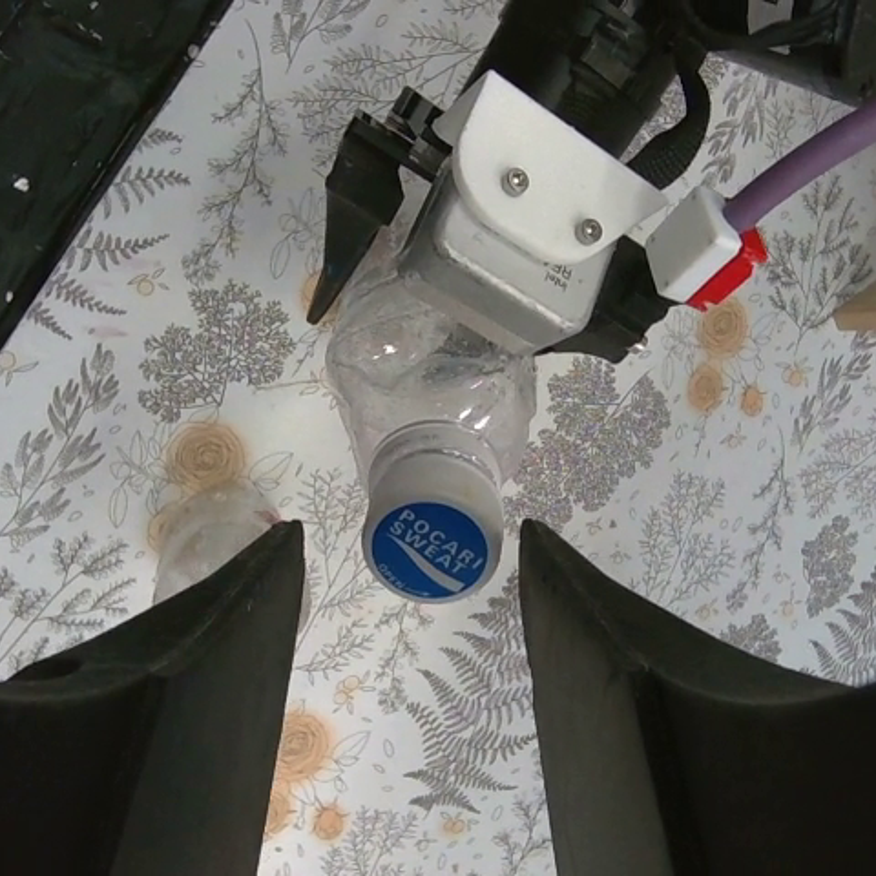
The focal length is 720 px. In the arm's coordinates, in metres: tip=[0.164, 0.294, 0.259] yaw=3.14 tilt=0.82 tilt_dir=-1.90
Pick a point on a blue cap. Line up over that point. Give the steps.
Blue cap: pixel (435, 530)
Going straight down, the gripper lands at: (410, 538)
Gap right in the picture ≈ 0.004 m
Gap up in the picture ≈ 0.002 m
Picture right, in the arm's axes = (cos(yaw), sin(yaw)) = (cos(3.14), sin(3.14)) = (-1.000, 0.002)
Picture up, in the arm's axes = (-sin(yaw), cos(yaw)) = (-0.002, -1.000)
Move = gap right × picture right + gap up × picture up = 0.004 × (-1.000, 0.002) + 0.002 × (-0.002, -1.000) = (-0.004, -0.002) m
Goal = tip + move = (0.164, 0.294) + (-0.004, -0.002) = (0.160, 0.292) m
Distance to move = √((-0.004)² + (-0.002)²) = 0.004 m
Lined up before moving (within 0.02 m)? 0.004 < 0.02, so yes
